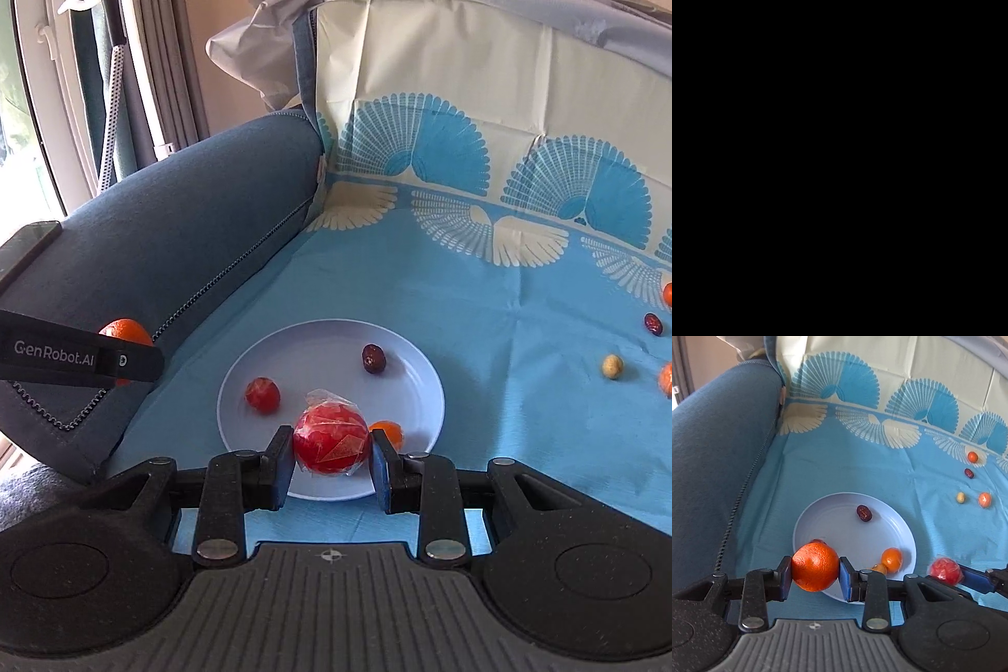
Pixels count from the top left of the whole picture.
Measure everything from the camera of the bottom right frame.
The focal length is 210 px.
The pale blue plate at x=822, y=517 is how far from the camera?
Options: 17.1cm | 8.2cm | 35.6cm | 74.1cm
35.6cm
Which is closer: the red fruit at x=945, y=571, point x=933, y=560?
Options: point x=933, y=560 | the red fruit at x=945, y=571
the red fruit at x=945, y=571
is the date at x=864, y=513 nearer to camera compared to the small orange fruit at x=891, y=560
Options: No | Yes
No
